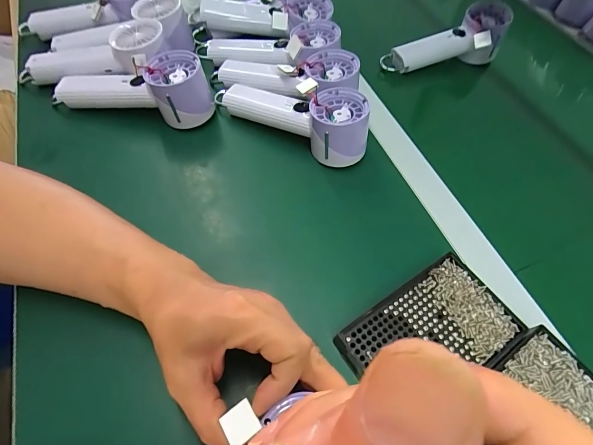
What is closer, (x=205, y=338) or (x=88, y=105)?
(x=205, y=338)

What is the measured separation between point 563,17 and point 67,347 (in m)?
0.845

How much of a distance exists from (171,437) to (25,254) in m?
0.179

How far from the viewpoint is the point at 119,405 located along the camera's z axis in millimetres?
269

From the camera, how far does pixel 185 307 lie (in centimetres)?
22.5

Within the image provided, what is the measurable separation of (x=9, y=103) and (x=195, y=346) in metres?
0.434

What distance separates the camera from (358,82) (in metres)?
0.391

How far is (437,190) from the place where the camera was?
55.2 cm

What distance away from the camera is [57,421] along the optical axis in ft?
0.886

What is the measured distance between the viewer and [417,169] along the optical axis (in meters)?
0.531

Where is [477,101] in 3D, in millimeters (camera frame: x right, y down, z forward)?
(312, -209, 597)

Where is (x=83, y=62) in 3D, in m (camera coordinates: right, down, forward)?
(-0.258, -0.194, 0.420)

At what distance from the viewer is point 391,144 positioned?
493mm

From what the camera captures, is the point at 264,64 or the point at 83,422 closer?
the point at 83,422

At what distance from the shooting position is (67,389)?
27.9 cm

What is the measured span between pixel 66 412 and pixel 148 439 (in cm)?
7.5

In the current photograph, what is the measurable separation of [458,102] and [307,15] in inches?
11.92

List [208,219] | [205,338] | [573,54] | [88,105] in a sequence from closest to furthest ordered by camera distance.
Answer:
[205,338] < [208,219] < [88,105] < [573,54]

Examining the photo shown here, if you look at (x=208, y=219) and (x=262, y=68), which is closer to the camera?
(x=208, y=219)

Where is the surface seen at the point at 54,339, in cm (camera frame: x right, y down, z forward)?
(-20.5, 9.9, 29.3)

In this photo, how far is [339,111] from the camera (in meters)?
0.369

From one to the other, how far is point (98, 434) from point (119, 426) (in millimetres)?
17

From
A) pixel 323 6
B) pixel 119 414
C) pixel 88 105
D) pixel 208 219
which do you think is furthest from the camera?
pixel 323 6
